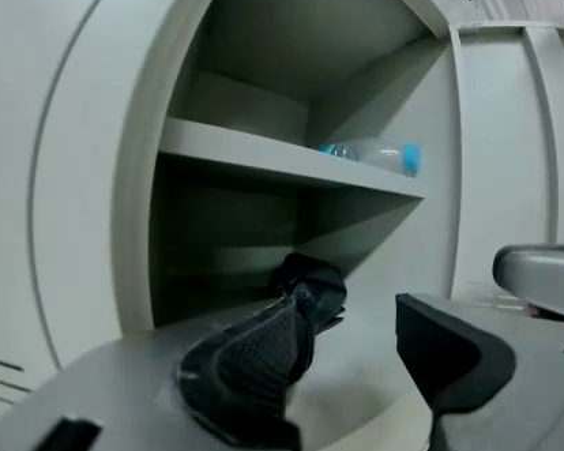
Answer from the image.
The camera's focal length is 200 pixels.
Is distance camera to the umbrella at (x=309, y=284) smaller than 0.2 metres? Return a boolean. false
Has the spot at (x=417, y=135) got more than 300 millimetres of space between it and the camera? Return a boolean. false
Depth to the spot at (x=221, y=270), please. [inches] around 18.8 inches
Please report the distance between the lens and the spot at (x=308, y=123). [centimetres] around 50.2 centimetres
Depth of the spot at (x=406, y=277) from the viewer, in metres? around 0.232 metres
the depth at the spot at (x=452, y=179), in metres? around 0.170 metres
